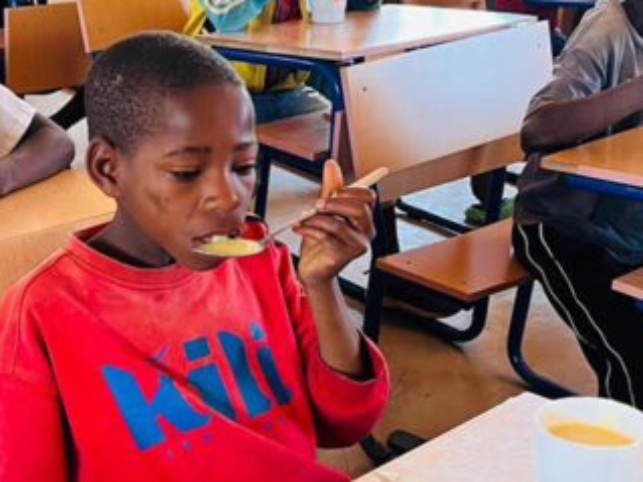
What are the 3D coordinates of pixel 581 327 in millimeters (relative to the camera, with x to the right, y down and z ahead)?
(470, 157, 2168)

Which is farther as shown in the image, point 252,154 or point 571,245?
point 571,245

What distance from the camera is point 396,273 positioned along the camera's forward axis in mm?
2351

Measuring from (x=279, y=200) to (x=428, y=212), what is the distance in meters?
0.51

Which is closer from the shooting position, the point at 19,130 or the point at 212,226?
the point at 212,226

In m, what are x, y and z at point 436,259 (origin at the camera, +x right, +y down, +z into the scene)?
(0.23, 0.04, 2.40)

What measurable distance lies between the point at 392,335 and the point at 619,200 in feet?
3.19

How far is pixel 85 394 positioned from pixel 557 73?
4.30 ft

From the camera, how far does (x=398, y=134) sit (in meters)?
2.38

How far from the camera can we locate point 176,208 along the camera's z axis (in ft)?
3.91

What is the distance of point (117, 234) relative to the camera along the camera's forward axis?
1.28 m

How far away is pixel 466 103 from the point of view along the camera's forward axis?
8.36 feet

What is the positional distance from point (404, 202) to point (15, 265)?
2634mm

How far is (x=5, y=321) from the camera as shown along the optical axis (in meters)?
1.17

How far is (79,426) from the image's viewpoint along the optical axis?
3.81 ft

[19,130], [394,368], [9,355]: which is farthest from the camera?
[394,368]

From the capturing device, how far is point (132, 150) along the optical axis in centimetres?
122

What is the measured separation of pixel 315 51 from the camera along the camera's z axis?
2.74 m

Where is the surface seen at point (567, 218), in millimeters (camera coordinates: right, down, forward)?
(450, -41, 2190)

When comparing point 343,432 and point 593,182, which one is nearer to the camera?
point 343,432

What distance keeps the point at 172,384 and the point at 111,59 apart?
1.18 ft

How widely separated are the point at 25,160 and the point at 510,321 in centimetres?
147

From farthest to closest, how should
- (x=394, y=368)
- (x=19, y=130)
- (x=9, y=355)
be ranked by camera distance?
1. (x=394, y=368)
2. (x=19, y=130)
3. (x=9, y=355)
